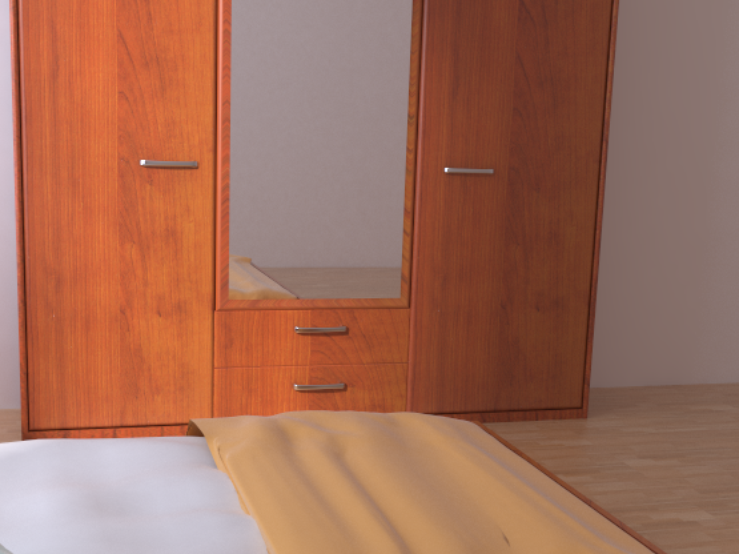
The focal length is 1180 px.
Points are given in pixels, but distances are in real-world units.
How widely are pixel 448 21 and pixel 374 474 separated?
199 centimetres

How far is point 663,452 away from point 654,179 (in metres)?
1.32

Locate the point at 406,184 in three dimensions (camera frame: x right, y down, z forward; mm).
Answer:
(127, -312, 4041)

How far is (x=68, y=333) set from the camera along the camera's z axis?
3796 millimetres

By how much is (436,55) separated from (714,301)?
179cm

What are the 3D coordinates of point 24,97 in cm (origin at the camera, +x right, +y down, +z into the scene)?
(-105, -54, 366)

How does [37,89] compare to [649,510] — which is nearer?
[649,510]

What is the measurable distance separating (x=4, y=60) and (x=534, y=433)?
2.22 metres

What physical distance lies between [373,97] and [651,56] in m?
1.38

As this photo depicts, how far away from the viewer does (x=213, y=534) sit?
217 centimetres

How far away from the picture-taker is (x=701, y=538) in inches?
123

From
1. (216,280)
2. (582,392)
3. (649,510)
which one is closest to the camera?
(649,510)

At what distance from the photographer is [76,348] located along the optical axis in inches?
150

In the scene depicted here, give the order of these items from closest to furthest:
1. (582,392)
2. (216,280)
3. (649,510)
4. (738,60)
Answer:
(649,510) → (216,280) → (582,392) → (738,60)

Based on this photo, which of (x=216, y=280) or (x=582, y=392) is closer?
(x=216, y=280)

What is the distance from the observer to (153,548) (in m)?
2.11

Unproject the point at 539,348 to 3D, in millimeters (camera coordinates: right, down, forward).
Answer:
(619, 259, 4272)

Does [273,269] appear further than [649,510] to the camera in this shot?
Yes

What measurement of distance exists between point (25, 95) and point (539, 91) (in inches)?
66.9

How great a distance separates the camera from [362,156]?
398 centimetres

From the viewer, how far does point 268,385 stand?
401cm

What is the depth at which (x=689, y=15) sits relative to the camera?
4757mm

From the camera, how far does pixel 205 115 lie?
150 inches
